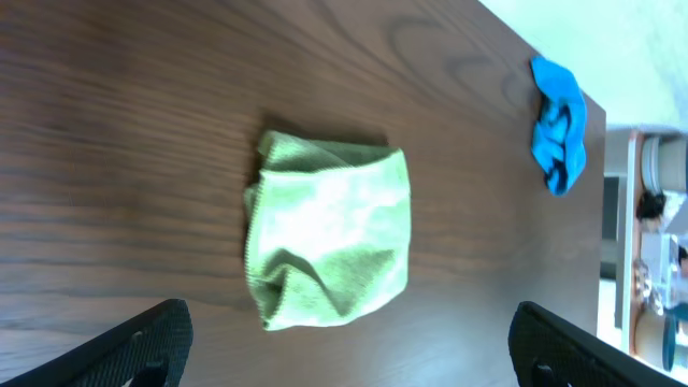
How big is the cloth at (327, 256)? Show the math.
Real size ≈ 13.5 cm
Endpoints: (327, 142), (327, 326)
Size in pixels = 326 − 142 = 184 px
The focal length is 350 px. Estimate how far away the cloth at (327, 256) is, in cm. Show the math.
Distance = focal length × real size ÷ size in pixels = 350 × 13.5 ÷ 184 = 25.7 cm
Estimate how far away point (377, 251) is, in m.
0.287
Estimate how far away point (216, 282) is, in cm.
23.1
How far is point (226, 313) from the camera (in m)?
0.236
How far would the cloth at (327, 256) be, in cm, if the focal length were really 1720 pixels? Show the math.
Distance = focal length × real size ÷ size in pixels = 1720 × 13.5 ÷ 184 = 126.2 cm
